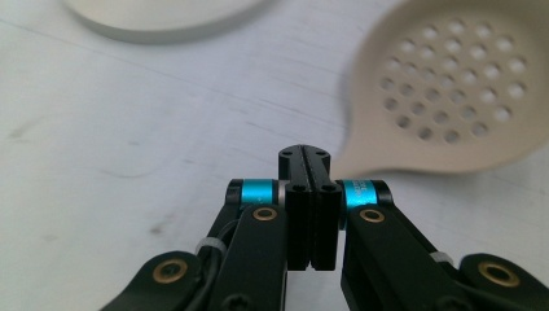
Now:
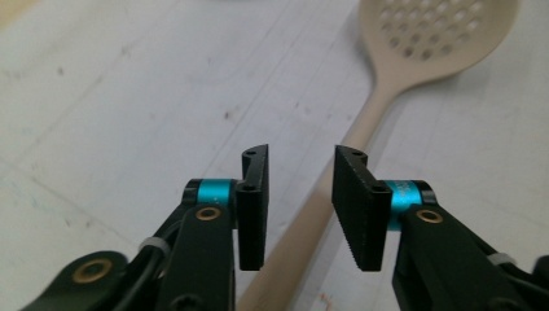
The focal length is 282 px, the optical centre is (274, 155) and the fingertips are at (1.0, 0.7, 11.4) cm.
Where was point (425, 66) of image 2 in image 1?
[418, 147]
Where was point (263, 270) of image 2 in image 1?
out of view
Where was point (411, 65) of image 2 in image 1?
[401, 138]
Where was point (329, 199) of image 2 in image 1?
out of view
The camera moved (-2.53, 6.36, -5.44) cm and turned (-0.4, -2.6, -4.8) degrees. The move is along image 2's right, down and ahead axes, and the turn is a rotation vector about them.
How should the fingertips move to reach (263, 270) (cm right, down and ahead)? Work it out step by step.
In image 1: out of view, so can't triangulate
Estimated depth ~ 16.1 cm
Right of the camera = (x - centre x) * depth / focal length = (263 - 274) * 16.1 / 282 = -0.6 cm
Down from the camera = (y - centre y) * depth / focal length = (270 - 155) * 16.1 / 282 = 6.6 cm
From the fingertips = (right, down, depth) - fingertips = (-0.6, 6.6, 16.1) - (1.0, 0.7, 11.4) = (-1.6, 5.9, 4.7) cm
If I closed now, would that point be between the fingertips? no
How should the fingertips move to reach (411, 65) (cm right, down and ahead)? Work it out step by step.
In image 1: (401, 138)
Lens distortion: small
Corrected for the turn = (401, 138) rotated by (0.4, 2.6, 4.8) degrees = (418, 147)
Disparity in y = 147 - 65 = 82 px
Pixels from centre = 147 - 155 = -8 px
Depth = (focal length * move down - pixels from centre * move ahead) / disparity = (282 * 6.36 - (-8) * (-5.44)) / 82 = (1793.52 - 43.52) / 82 = 1750 / 82 = 21.3 cm
Right of the camera = (x - centre x) * depth / focal length = (411 - 274) * 21.3 / 282 = 10.3 cm
Down from the camera = (y - centre y) * depth / focal length = (65 - 155) * 21.3 / 282 = -6.8 cm
From the fingertips = (right, down, depth) - fingertips = (10.3, -6.8, 21.3) - (1.0, 0.7, 11.4) = (9.3, -7.5, 9.9) cm
If I closed now, would that point be between the fingertips? no
